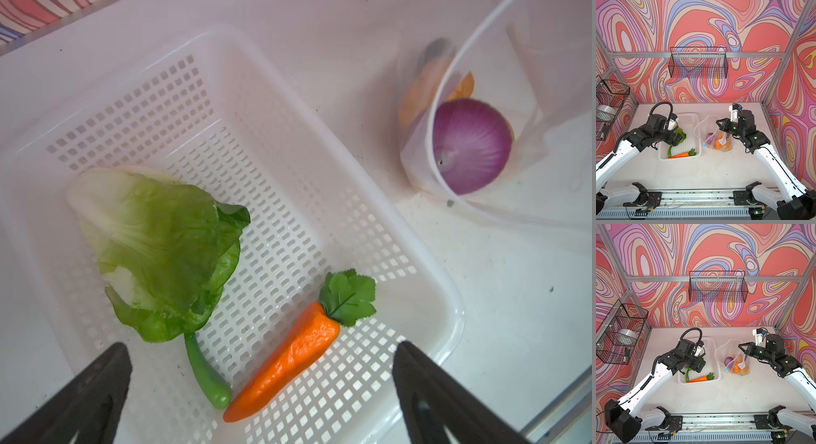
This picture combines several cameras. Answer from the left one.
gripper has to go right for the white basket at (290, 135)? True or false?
true

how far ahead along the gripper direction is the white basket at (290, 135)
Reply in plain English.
Moving straight along its axis, the tool tip reaches the level of the white basket at (290, 135) after 0.216 meters.

